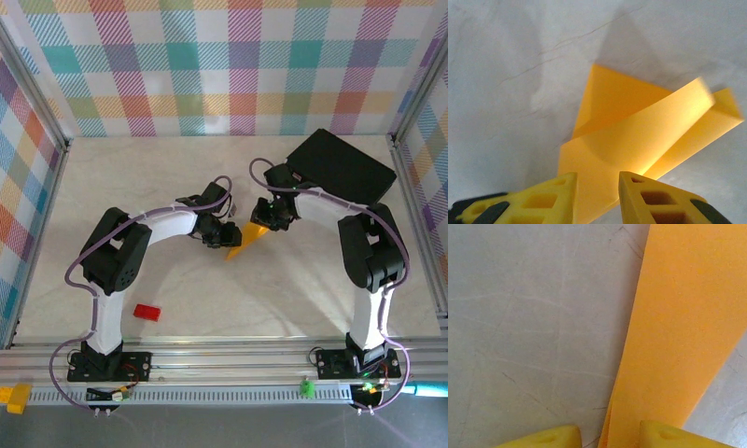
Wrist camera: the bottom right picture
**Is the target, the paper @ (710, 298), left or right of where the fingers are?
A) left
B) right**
B

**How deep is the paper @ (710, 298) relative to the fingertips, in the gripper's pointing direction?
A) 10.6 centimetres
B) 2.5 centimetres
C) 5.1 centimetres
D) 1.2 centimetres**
B

